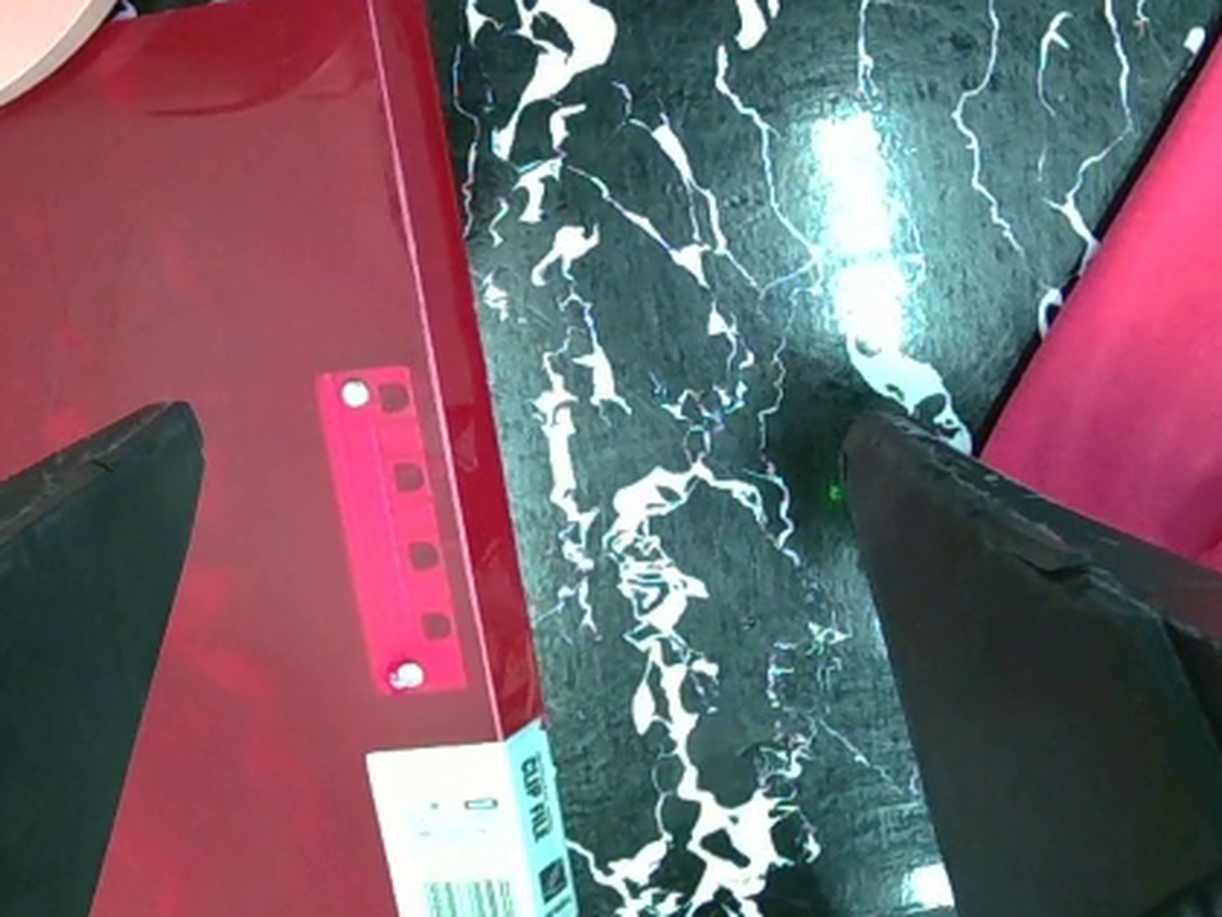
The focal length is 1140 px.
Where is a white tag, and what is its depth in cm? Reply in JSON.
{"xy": [469, 825], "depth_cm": 34.1}
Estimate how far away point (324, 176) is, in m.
0.310
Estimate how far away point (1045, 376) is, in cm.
32.2
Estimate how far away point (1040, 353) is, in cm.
32.2
